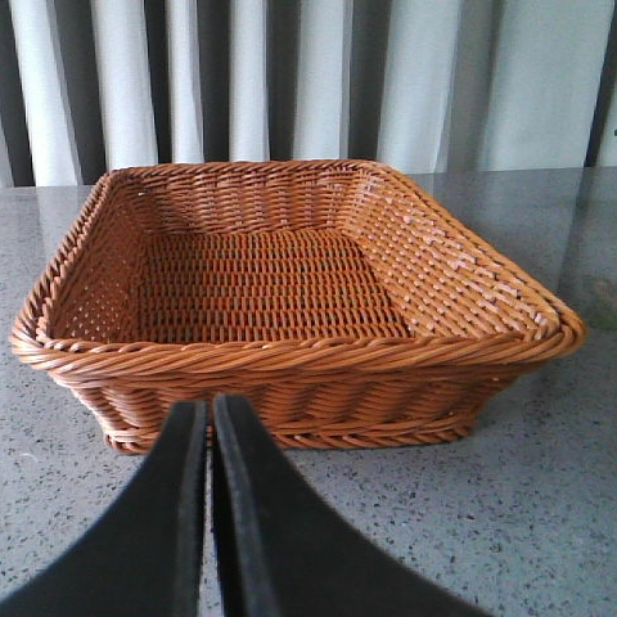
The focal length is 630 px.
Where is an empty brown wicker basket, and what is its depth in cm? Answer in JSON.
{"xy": [298, 346], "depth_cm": 24.7}
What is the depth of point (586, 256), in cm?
51.8
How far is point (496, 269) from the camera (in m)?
0.329
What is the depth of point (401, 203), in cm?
46.0
